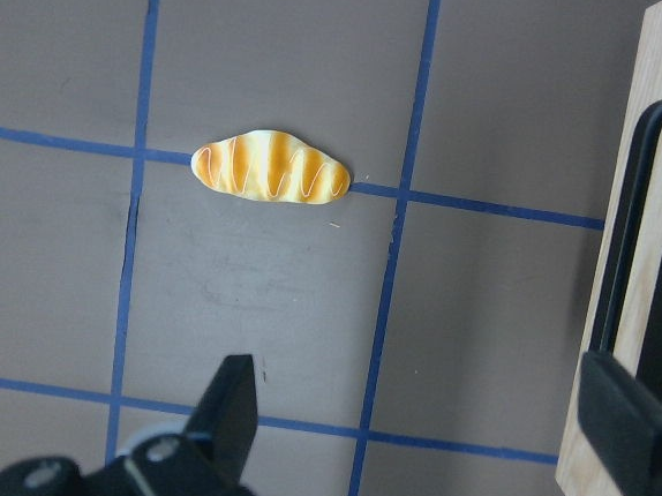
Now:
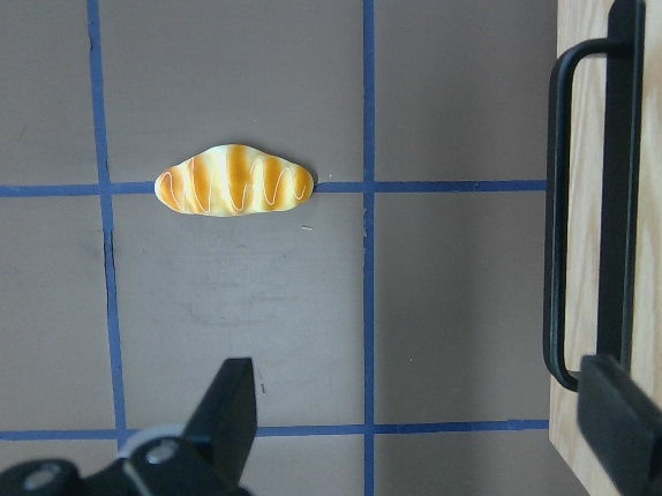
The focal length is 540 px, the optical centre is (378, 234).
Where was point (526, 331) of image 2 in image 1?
[534, 362]
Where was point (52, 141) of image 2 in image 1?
[95, 96]
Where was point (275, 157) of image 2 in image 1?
[316, 150]
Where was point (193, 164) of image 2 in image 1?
[234, 144]
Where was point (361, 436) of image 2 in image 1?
[354, 440]
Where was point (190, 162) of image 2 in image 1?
[232, 141]
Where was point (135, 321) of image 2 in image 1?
[148, 290]
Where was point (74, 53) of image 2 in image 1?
[132, 12]
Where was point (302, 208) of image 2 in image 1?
[334, 204]
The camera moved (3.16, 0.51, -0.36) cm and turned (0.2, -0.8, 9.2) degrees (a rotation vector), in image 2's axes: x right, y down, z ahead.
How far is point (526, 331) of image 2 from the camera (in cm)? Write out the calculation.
Match in image 1: (534, 362)
Lens distortion: small
Corrected for the turn = (534, 362) rotated by (-0.2, 0.8, -9.2) degrees = (561, 337)
Shift in x = 561 - 526 = 35 px
Pixels from centre = 561 - 378 = 183 px
Depth = (focal length · move right - pixels from centre · move ahead) / shift = (540 · 3.16 - 183 · (-0.36)) / 35 = (1706.4 - (-65.88)) / 35 = 1772.28 / 35 = 50.6 cm
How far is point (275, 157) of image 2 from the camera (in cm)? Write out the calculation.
Match in image 1: (316, 150)
Lens distortion: small
Corrected for the turn = (316, 150) rotated by (-0.2, 0.8, -9.2) degrees = (311, 162)
Shift in x = 311 - 275 = 36 px
Pixels from centre = 311 - 378 = -67 px
Depth = (focal length · move right - pixels from centre · move ahead) / shift = (540 · 3.16 - (-67) · (-0.36)) / 36 = (1706.4 - 24.12) / 36 = 1682.28 / 36 = 46.7 cm
